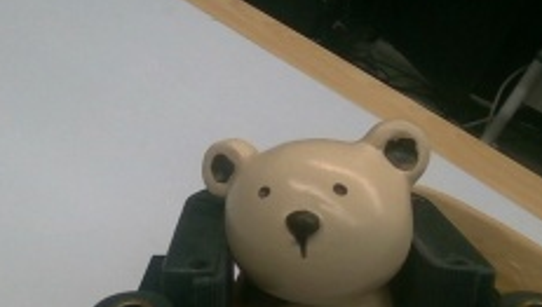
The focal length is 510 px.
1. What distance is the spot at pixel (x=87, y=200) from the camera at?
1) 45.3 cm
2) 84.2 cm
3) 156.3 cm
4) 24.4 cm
4)
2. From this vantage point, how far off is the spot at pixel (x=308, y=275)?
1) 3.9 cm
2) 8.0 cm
2)
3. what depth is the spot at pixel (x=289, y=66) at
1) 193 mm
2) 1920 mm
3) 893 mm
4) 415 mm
4)
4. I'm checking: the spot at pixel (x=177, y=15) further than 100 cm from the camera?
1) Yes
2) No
2)
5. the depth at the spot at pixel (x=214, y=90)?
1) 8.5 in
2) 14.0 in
2)
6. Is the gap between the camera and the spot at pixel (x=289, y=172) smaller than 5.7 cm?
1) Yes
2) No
2)
